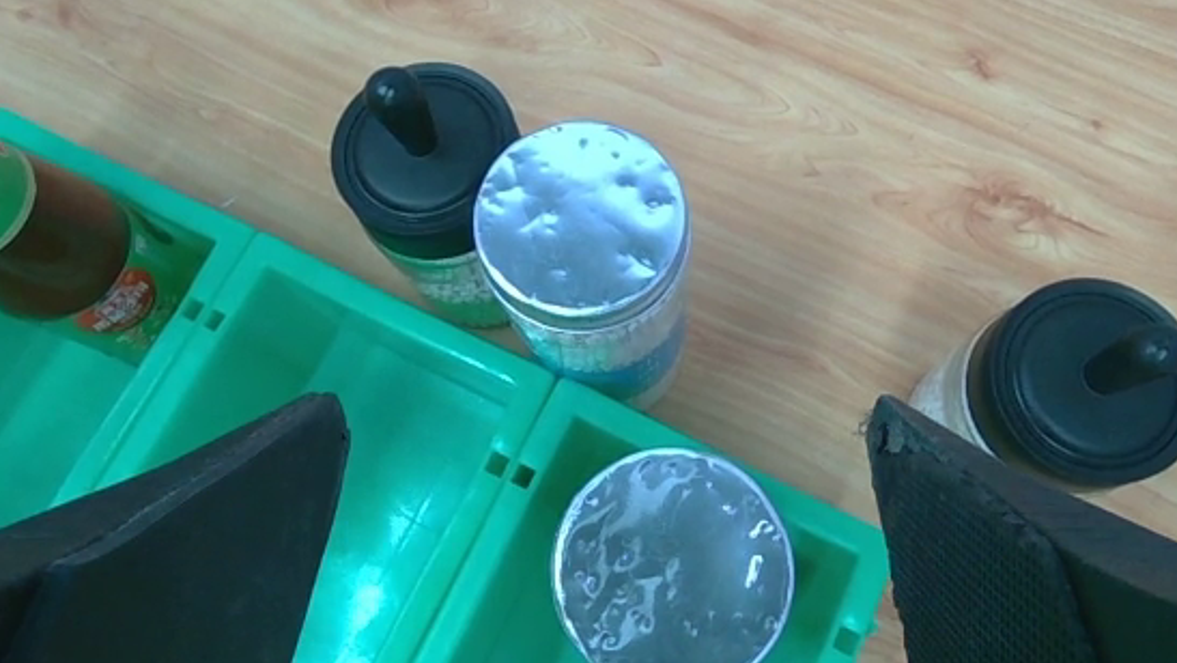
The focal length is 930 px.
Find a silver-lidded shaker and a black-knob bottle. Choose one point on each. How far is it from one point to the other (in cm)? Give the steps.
Silver-lidded shaker: at (670, 571), depth ≈ 21.6 cm
Black-knob bottle: at (422, 162), depth ≈ 29.6 cm
Offset across the image ≈ 13.1 cm
Depth offset = 29.6 − 21.6 = 8.0 cm
Straight-line distance = √(offset across the image² + depth offset²) = √(13.1² + 8.0²) = 15.3 cm
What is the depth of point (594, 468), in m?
0.318
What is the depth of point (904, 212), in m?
0.401
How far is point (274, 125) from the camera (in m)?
0.428
